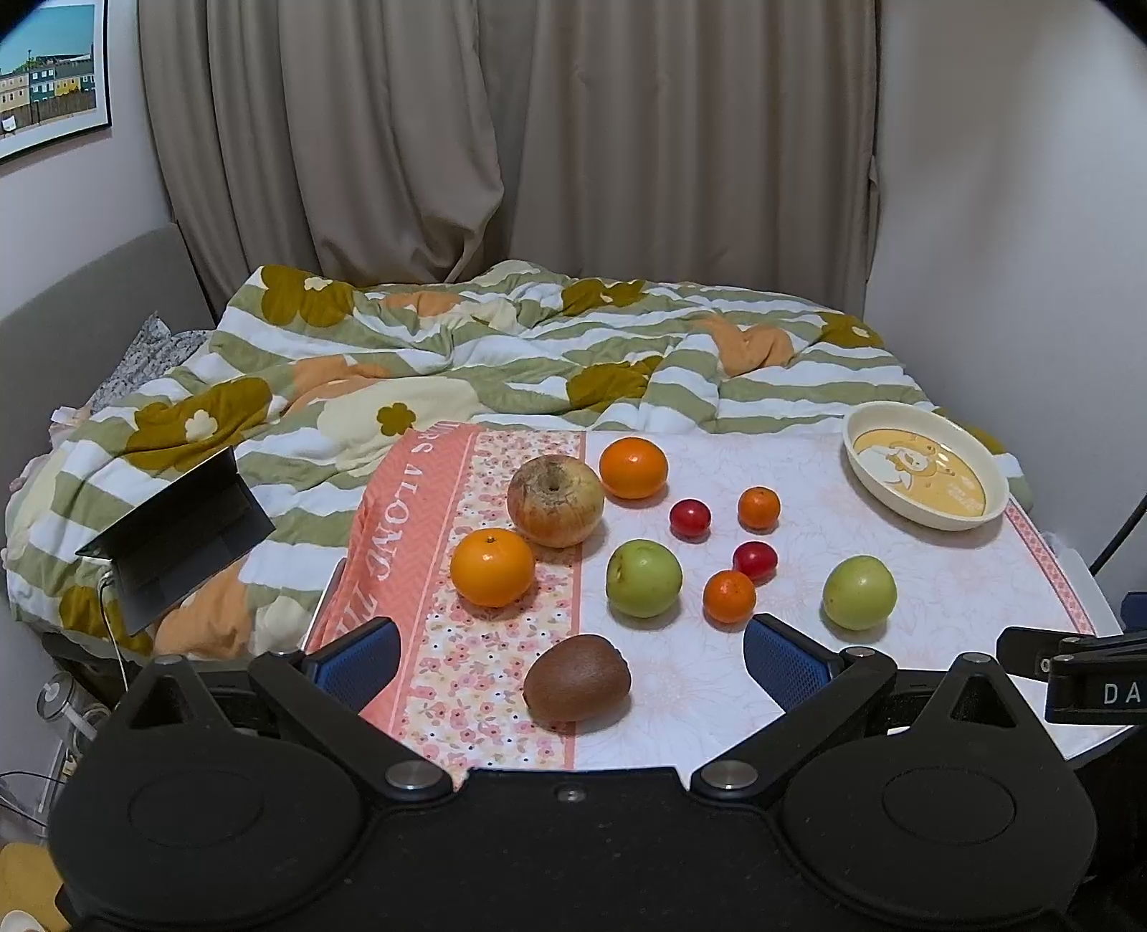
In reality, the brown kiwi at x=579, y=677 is 6.2 centimetres wide.
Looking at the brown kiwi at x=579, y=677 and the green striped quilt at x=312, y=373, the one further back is the green striped quilt.
